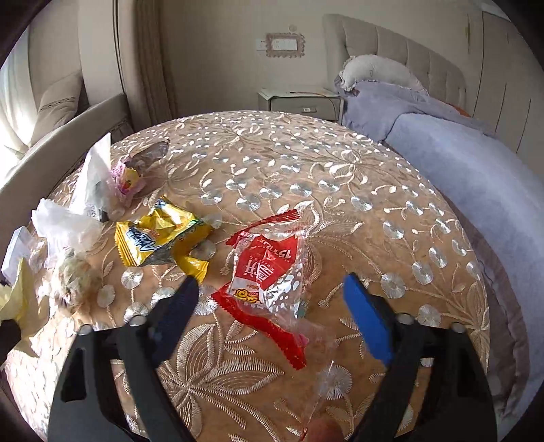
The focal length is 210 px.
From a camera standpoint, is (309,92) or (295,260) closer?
(295,260)

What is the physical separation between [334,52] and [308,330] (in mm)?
1549

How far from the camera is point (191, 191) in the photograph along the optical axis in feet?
0.77

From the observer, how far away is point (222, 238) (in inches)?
7.18

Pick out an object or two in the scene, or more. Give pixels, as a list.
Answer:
- bed (459,163)

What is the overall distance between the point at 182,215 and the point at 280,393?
159mm

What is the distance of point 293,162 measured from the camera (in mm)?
271

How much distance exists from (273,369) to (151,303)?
10.5cm

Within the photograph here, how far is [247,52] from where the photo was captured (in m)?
1.03

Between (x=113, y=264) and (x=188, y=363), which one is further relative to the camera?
(x=113, y=264)

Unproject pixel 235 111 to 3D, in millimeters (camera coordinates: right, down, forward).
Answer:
(-91, -281, 467)

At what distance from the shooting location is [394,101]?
775mm

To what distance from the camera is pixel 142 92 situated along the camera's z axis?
0.69 metres

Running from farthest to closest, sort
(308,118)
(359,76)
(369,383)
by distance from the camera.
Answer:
(359,76) → (308,118) → (369,383)

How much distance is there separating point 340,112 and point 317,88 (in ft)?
0.91

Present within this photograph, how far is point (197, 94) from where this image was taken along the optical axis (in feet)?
3.78

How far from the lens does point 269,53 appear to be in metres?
1.06

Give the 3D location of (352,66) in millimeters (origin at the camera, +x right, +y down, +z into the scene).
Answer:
(503, -975, 955)
